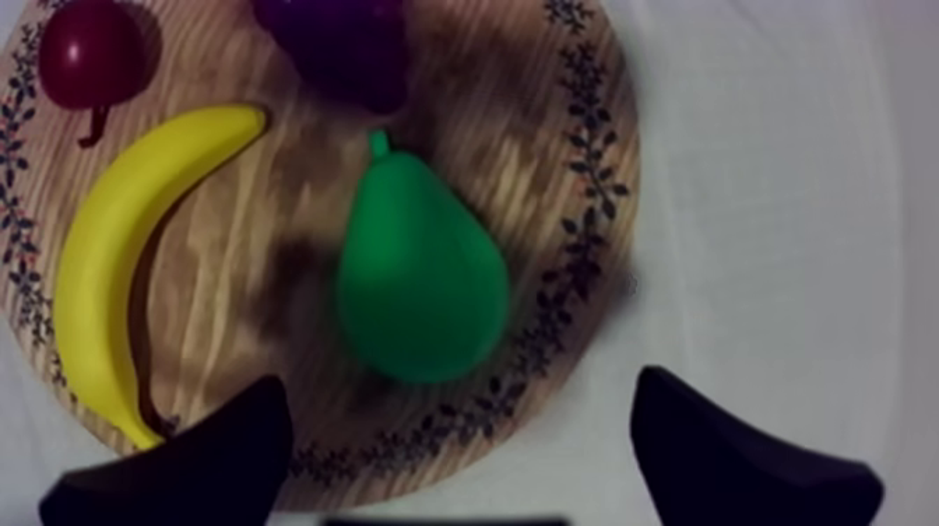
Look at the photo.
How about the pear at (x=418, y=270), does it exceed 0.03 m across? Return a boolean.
True

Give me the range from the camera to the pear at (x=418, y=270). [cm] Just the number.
17

